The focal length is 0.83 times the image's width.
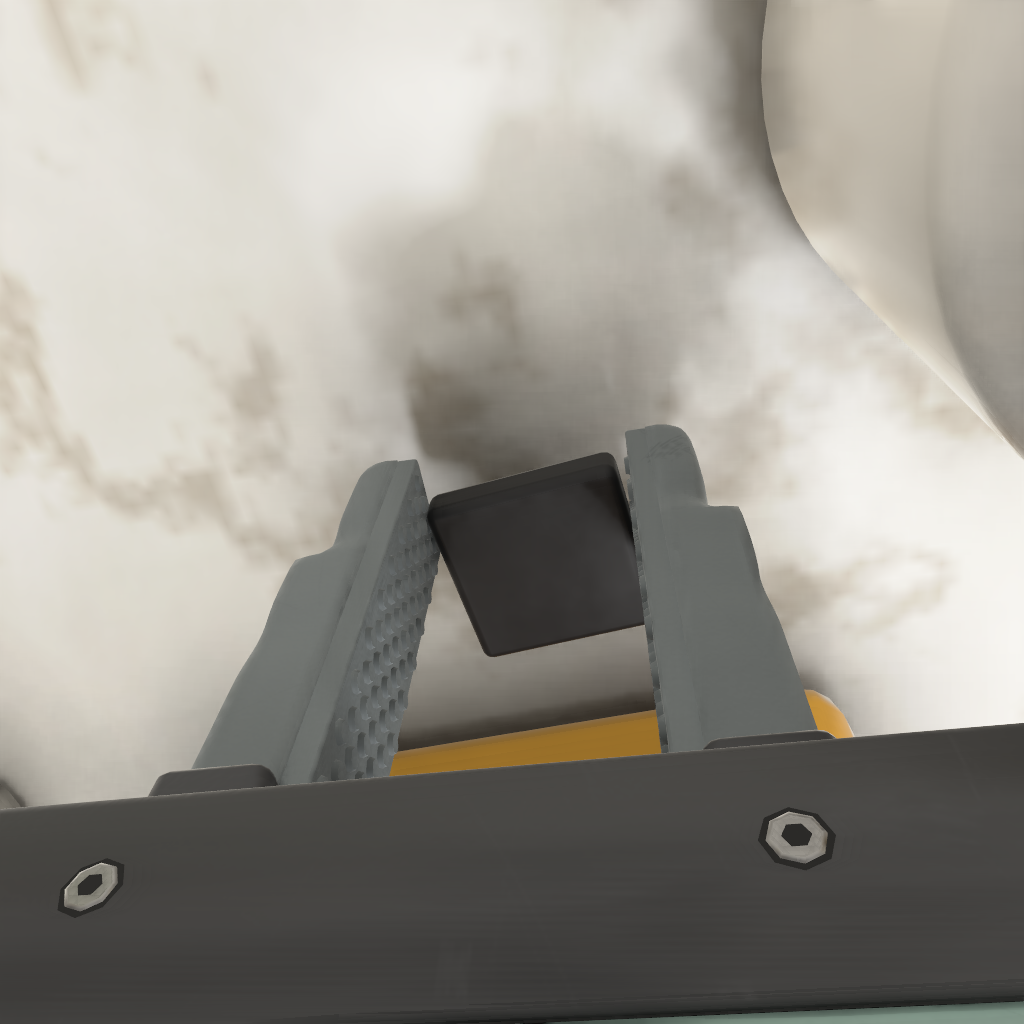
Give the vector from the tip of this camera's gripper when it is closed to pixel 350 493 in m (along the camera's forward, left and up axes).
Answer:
(0.024, 0.036, 0.000)

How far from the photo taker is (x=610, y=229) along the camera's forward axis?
5.80 inches

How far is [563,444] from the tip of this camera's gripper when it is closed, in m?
0.020

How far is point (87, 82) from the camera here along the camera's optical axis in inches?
5.52

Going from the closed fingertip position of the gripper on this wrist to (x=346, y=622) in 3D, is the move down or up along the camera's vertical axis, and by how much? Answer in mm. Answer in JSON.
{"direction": "down", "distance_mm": 18}

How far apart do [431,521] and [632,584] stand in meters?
0.037

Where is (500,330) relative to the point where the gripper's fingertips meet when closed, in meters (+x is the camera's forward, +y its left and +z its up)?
(0.005, 0.005, 0.030)

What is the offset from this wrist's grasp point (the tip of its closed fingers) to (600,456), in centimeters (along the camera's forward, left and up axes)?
(-0.7, -1.2, 0.6)

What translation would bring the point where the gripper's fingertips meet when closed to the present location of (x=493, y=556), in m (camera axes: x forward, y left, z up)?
(-0.002, 0.006, -0.011)

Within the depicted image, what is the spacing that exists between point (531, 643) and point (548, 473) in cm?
3.4

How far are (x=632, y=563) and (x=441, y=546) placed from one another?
34mm

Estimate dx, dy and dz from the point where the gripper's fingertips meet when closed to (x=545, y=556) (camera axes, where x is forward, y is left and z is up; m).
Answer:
(-0.002, -0.003, -0.011)

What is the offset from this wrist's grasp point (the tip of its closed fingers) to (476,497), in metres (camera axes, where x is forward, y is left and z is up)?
(-0.005, 0.009, -0.001)

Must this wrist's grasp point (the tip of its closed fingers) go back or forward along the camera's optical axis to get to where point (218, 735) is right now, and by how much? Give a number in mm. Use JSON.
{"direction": "back", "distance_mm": 58}

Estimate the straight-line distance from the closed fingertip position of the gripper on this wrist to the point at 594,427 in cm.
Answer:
2.3

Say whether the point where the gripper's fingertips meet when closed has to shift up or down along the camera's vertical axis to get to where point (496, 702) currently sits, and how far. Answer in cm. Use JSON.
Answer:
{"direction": "down", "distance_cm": 4.8}

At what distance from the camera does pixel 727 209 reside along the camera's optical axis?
0.145 meters

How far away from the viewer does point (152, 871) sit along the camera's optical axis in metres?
0.064

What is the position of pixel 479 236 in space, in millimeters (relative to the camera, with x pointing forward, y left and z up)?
(149, 6, 48)

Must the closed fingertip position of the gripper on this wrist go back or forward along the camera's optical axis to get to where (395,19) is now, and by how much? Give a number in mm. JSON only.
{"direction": "back", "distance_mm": 19}
